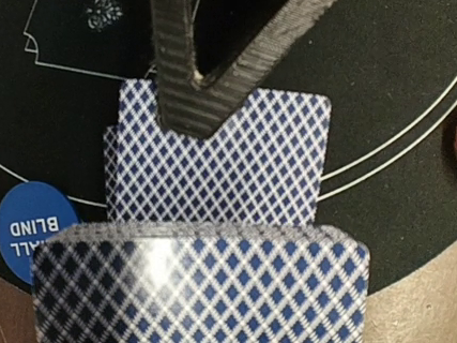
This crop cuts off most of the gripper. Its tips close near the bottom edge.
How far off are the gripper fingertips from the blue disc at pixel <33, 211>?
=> The fingertips are 95mm from the blue disc at pixel <33, 211>.
